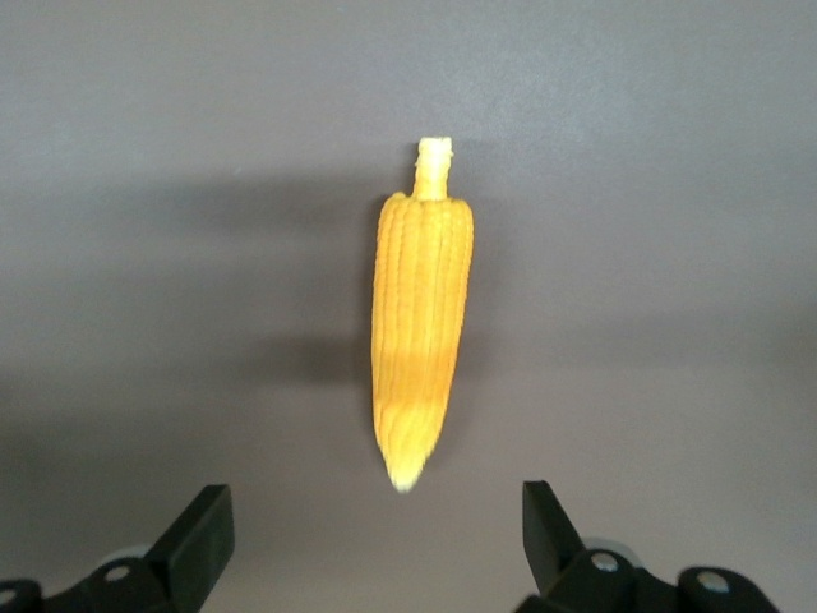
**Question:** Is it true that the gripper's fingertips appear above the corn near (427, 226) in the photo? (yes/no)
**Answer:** no

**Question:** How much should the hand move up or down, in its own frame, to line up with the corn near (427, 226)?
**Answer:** 9.0cm up

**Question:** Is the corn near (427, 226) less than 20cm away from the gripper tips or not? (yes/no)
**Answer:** yes

